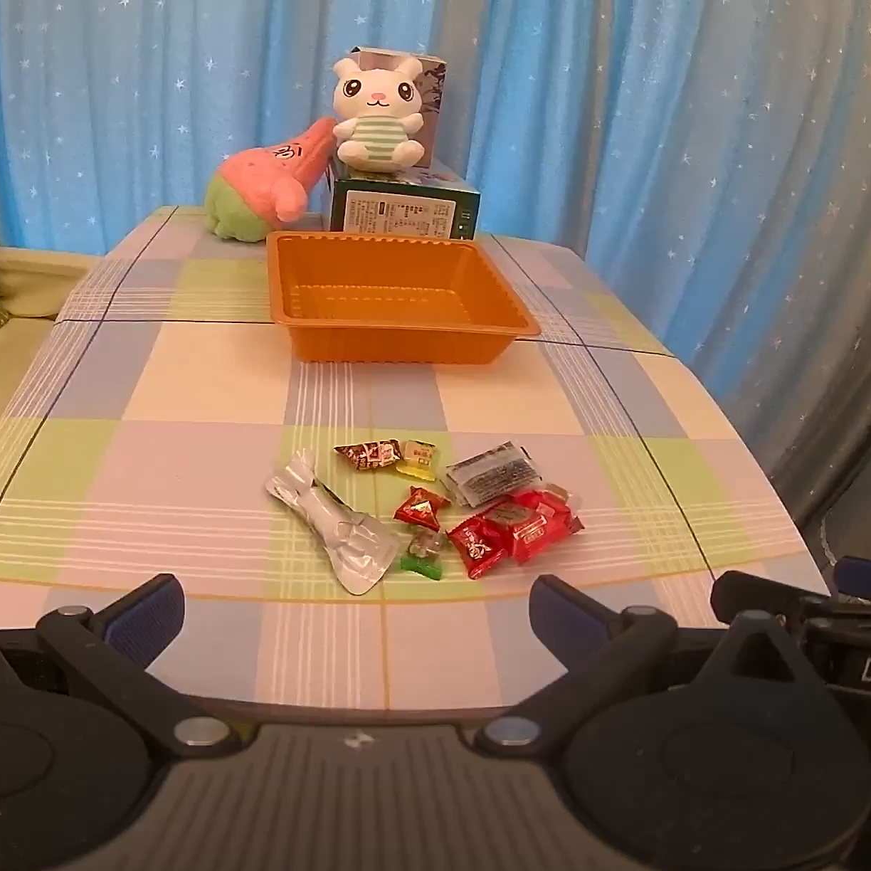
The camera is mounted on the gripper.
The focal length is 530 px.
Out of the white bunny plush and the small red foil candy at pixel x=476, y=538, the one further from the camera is the white bunny plush.
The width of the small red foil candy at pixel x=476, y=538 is 3.2 cm.
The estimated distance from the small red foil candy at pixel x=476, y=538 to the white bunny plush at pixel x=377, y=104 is 58.2 cm.
